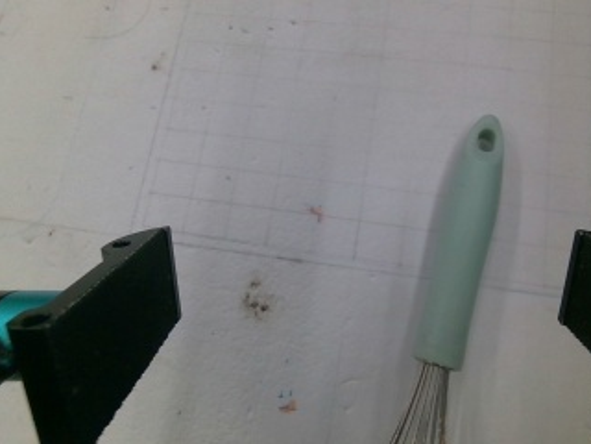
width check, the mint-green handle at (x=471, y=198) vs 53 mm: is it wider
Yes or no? No.
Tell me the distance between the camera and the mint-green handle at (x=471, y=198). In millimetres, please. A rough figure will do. 193 mm.
